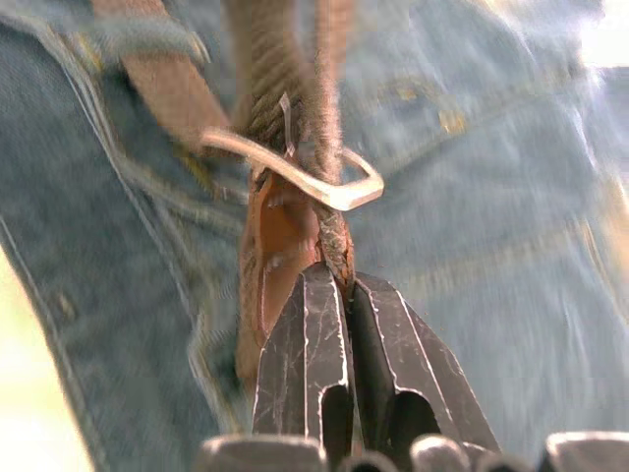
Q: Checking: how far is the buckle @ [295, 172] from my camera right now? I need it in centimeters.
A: 9.4 cm.
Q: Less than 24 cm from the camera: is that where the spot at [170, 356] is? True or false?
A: True.
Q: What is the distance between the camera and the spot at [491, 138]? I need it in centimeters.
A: 23.2 cm.
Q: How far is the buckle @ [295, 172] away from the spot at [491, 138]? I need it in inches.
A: 7.2 in.
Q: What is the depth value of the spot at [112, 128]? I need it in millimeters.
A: 144 mm.
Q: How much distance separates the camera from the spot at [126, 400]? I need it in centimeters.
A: 11.9 cm.
